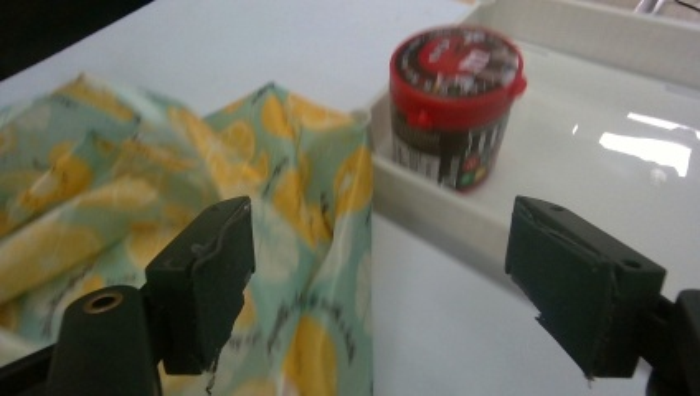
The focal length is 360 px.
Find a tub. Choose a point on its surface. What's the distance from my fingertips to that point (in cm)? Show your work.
Where the fingertips would meet: pixel (377, 218), depth: about 11.2 cm
Tub: pixel (454, 106), depth: about 16.8 cm
Forward = object depth - fingertip depth = 16.8 - 11.2 = 5.6 cm
Right of the fingertips: about 4.0 cm
Down from the fingertips: about -4.9 cm
Total distance = sqrt(forward^2 + right^2 + down^2) = sqrt(5.6^2 + 4.0^2 + (-4.9)^2) = 8.4 cm
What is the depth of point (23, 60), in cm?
96.1
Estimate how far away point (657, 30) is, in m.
0.242
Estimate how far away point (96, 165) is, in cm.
21.2
